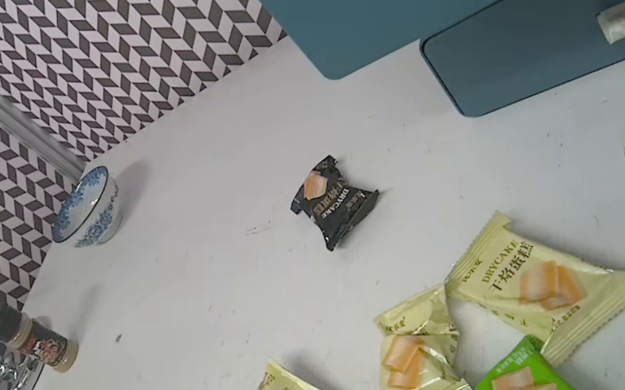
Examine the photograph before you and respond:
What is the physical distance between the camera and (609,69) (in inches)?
14.77

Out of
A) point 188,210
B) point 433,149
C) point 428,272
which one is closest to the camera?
point 428,272

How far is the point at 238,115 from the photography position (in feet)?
1.96

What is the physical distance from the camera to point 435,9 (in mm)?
236

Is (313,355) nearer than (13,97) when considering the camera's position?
Yes

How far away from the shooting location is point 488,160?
1.262 ft

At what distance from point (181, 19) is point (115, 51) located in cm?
11.5

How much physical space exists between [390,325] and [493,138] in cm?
13.5

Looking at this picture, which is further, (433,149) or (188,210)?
(188,210)

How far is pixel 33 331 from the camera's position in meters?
0.51

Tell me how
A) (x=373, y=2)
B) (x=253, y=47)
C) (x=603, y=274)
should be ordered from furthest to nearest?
(x=253, y=47) → (x=603, y=274) → (x=373, y=2)

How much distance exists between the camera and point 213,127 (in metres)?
0.62

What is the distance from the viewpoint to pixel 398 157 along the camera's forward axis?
1.408 feet

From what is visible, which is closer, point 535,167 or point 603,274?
point 603,274

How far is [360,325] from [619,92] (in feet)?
0.61

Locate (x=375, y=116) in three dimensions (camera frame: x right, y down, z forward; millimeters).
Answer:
(45, -56, 469)

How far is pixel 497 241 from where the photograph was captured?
33.2cm

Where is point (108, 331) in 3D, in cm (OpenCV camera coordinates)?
(-21.0, 13.3, 51.7)

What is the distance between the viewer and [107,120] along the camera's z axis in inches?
32.35

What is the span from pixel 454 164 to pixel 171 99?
1.630 feet

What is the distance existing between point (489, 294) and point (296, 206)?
0.571ft

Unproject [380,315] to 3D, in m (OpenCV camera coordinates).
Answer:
(0.039, 0.071, 0.348)

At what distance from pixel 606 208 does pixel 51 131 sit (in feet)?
2.56
